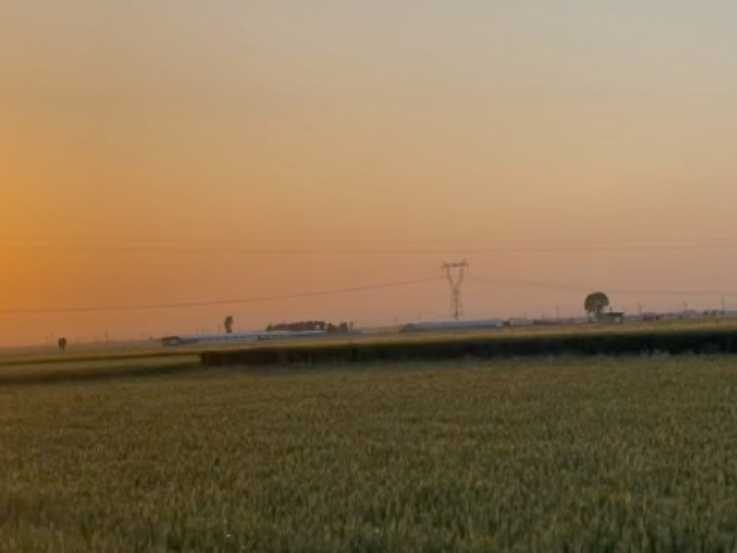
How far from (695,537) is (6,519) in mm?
7631

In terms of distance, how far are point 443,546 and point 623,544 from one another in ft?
4.84

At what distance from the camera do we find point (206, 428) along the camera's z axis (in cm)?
2587

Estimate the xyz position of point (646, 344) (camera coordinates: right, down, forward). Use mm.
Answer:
(14137, 3485, 60764)

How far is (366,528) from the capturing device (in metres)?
11.0

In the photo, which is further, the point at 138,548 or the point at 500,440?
the point at 500,440

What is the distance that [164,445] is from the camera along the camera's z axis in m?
22.3

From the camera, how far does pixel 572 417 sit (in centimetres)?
2387

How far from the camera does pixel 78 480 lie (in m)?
17.0

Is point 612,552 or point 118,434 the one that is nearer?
point 612,552

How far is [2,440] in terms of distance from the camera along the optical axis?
2559cm

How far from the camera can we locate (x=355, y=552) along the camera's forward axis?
402 inches

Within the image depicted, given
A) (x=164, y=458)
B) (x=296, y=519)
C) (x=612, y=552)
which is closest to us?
(x=612, y=552)

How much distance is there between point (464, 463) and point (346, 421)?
945cm

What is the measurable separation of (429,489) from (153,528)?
3259 millimetres

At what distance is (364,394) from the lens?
119ft

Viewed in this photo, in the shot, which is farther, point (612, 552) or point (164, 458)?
point (164, 458)

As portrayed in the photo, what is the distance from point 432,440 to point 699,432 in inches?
174

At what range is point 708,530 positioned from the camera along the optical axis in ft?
33.2

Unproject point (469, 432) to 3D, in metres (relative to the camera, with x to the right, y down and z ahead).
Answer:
(1.84, 2.80, 21.81)

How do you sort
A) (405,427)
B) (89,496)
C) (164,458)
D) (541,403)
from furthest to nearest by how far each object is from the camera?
(541,403) → (405,427) → (164,458) → (89,496)

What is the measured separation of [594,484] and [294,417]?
14.8m

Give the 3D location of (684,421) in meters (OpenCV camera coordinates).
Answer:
(5.83, 2.68, 22.03)
